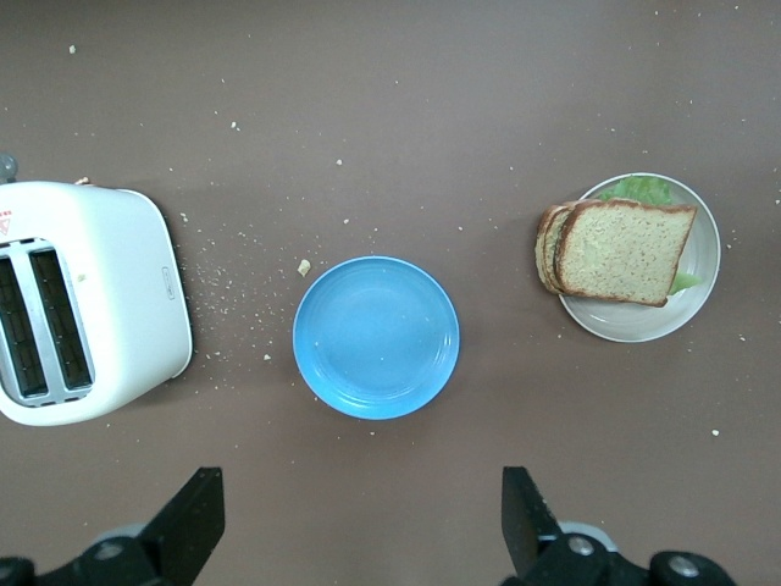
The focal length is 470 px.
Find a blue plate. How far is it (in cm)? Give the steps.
Location: (375, 329)
Edges: (318, 279), (434, 396)
Apparent size = sqrt((434 - 318)^2 + (396 - 279)^2) = 165 px
Physical size ≈ 19.7 cm
Depth = focal length * physical size / apparent size = 470 * 19.7 / 165 = 56.1 cm
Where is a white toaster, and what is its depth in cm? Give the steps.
Location: (95, 332)
Edges: (96, 187), (96, 416)
Apparent size = 416 - 187 = 229 px
Physical size ≈ 21.8 cm
Depth = focal length * physical size / apparent size = 470 * 21.8 / 229 = 44.7 cm
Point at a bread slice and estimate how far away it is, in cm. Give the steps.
Location: (619, 247)
Edges: (616, 301), (629, 200)
Apparent size = sqrt((629 - 616)^2 + (301 - 200)^2) = 102 px
Physical size ≈ 11.0 cm
Depth = focal length * physical size / apparent size = 470 * 11.0 / 102 = 50.7 cm
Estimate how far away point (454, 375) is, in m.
0.590
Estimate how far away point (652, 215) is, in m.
0.489
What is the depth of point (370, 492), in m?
0.612
